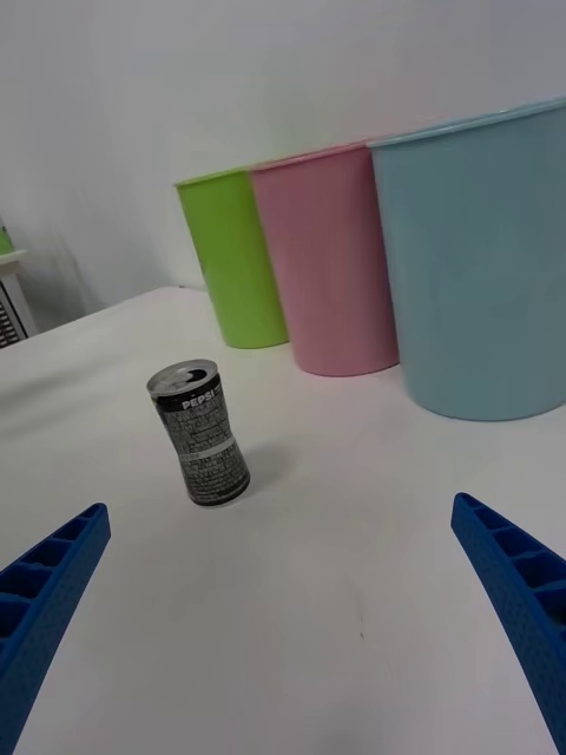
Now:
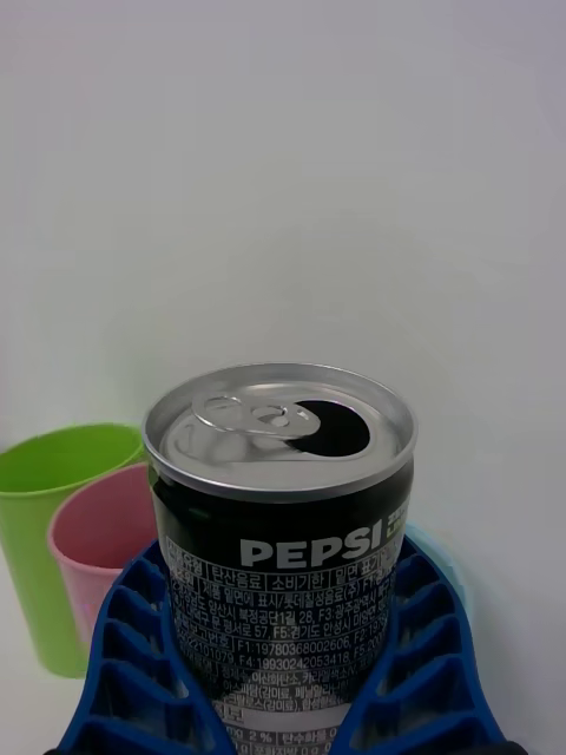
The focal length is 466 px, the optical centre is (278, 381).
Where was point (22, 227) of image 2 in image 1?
out of view
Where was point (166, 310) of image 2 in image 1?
[304, 17]
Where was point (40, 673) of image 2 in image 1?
[227, 353]
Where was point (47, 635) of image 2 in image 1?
[230, 319]
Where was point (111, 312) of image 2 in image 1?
[251, 50]
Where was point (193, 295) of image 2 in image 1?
out of view
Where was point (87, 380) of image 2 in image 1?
[231, 140]
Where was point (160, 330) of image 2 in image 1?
[299, 43]
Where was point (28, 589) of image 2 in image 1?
[214, 277]
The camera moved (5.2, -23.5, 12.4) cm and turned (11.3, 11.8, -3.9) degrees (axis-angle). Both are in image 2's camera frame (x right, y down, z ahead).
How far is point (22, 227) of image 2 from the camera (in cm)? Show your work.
Match in image 1: out of view, so can't triangulate
Depth by eye ≈ 59.8 cm
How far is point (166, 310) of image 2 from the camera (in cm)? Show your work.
Match in image 1: (304, 17)
Lens distortion: too large to triangulate
Depth by eye ≈ 46.6 cm
